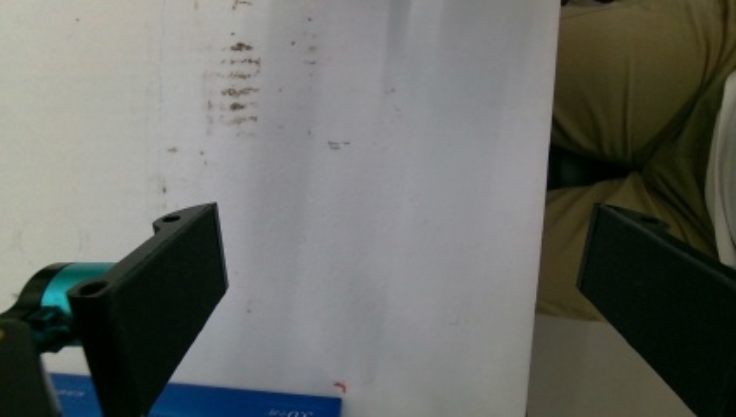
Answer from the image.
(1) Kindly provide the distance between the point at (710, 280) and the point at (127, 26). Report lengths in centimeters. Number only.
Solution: 36.5
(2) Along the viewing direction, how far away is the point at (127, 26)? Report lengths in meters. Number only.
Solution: 0.288
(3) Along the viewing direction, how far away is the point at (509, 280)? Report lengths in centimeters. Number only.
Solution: 28.8
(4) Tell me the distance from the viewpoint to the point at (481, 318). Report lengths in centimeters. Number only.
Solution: 29.0
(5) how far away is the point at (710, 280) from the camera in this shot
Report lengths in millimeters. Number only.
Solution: 65
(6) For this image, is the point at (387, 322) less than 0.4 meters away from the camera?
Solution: yep
